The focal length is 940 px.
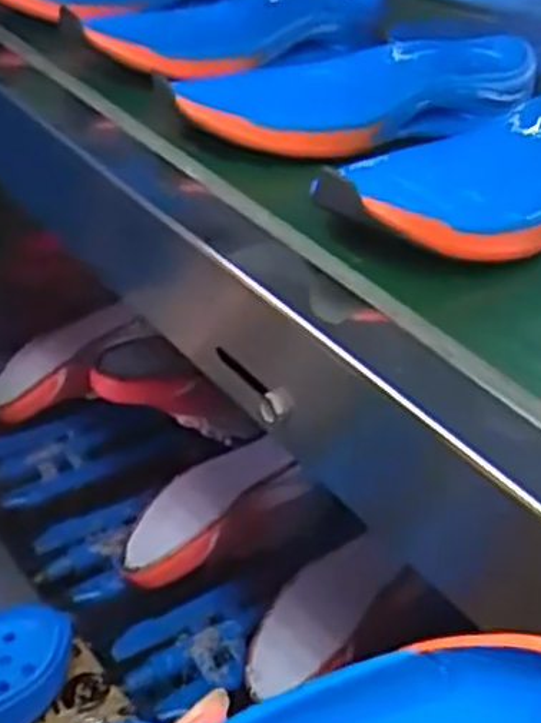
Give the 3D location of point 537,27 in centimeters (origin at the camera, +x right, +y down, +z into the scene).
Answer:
(20.5, -25.6, 70.4)

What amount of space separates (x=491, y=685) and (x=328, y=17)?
59.9 centimetres

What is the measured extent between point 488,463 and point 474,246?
14.9 cm

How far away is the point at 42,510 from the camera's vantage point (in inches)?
35.28

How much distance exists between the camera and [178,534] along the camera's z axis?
802 millimetres

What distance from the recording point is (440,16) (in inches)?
29.18

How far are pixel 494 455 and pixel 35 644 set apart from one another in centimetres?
44.8

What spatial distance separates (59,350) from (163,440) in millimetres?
151

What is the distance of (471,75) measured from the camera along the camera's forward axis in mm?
612

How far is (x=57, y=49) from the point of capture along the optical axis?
686 mm

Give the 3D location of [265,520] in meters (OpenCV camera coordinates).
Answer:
(-0.003, 0.133, 0.784)

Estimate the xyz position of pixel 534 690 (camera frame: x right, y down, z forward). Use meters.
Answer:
(0.058, 0.073, 0.202)

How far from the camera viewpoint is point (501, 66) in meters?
0.628

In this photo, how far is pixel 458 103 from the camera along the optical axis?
0.611 meters

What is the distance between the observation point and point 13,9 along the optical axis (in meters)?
0.726

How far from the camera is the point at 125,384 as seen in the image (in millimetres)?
867
